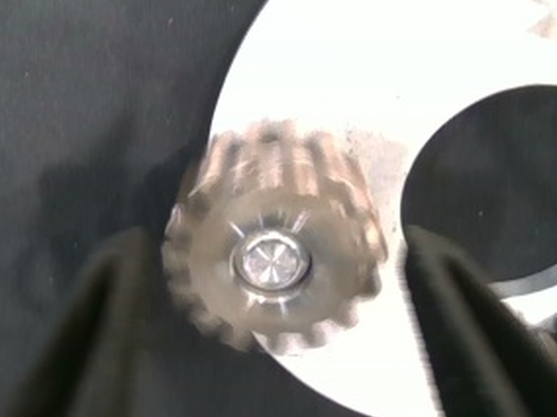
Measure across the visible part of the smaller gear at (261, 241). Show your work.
True size ~ 3.7 cm
Endpoints: (166, 265), (375, 213)
Size in pixels = sqrt((375 - 166)**2 + (265 - 213)**2) = 215 px
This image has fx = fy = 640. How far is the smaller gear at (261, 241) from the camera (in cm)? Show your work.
Distance from the camera = focal length * true size / size in pixels = 640 * 3.7 / 215 = 11.0 cm
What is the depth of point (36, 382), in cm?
8.6
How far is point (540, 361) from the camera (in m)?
0.087
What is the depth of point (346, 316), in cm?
11.2
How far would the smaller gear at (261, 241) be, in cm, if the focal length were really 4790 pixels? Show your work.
Distance from the camera = focal length * true size / size in pixels = 4790 * 3.7 / 215 = 82.4 cm
